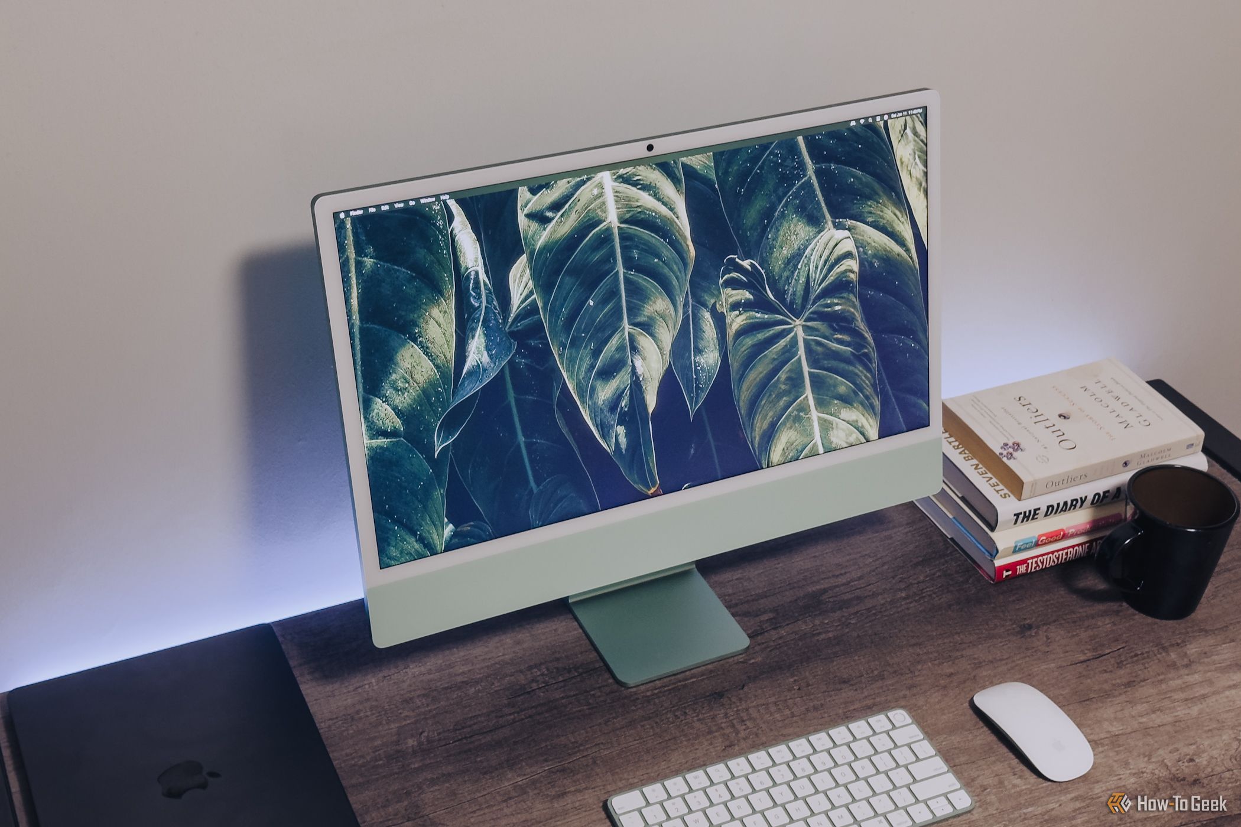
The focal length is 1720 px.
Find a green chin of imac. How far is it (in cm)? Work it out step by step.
Location: (644, 552)
Endpoints: (376, 641), (937, 482)
Size in the image = sqrt((937 - 376)^2 + (641 - 482)^2) = 583 px
True size ≈ 49.5 cm
Depth = focal length * true size / size in the image = 1720 * 49.5 / 583 = 146.0 cm
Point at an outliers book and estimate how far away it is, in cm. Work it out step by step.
Location: (1070, 428)
Endpoints: (948, 430), (1196, 425)
Size in the image = sqrt((1196 - 948)^2 + (430 - 425)^2) = 248 px
True size ≈ 23.3 cm
Depth = focal length * true size / size in the image = 1720 * 23.3 / 248 = 161.6 cm
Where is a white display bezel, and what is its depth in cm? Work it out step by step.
Location: (629, 511)
Endpoints: (361, 546), (937, 139)
Size in the image = sqrt((937 - 361)^2 + (546 - 139)^2) = 705 px
True size ≈ 56.1 cm
Depth = focal length * true size / size in the image = 1720 * 56.1 / 705 = 136.9 cm
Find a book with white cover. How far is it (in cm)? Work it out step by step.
Location: (1039, 506)
Endpoints: (945, 481), (1205, 469)
Size in the image = sqrt((1205 - 945)^2 + (481 - 469)^2) = 260 px
True size ≈ 23.7 cm
Depth = focal length * true size / size in the image = 1720 * 23.7 / 260 = 156.8 cm
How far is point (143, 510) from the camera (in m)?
1.48
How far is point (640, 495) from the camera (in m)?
1.42
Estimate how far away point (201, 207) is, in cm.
138.4
